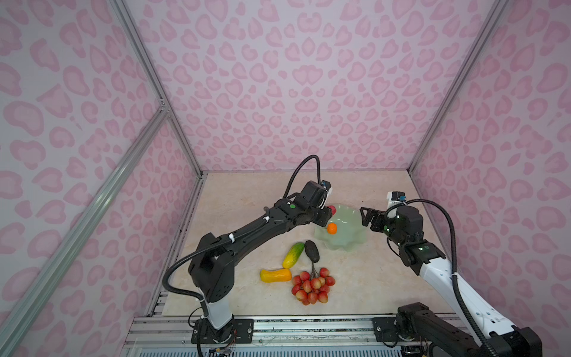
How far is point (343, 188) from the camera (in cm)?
115.5
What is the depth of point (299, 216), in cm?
59.6
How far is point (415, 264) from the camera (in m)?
0.574
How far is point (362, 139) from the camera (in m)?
1.120
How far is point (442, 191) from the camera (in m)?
1.033
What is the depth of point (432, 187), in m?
1.103
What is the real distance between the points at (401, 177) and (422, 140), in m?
0.215
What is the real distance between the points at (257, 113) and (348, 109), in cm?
41.1
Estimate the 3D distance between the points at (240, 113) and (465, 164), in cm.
97.8
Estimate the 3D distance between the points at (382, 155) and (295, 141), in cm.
47.9
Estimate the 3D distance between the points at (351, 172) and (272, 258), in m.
0.641
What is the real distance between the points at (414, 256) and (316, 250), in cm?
40.3
